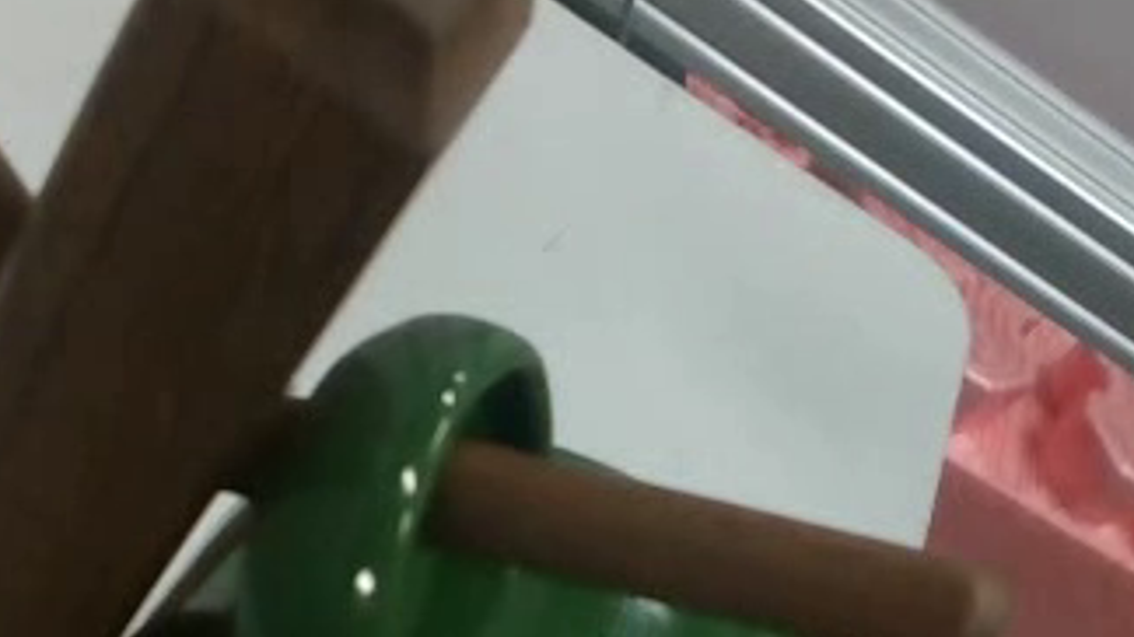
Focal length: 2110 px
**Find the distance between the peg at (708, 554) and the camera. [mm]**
about 170 millimeters

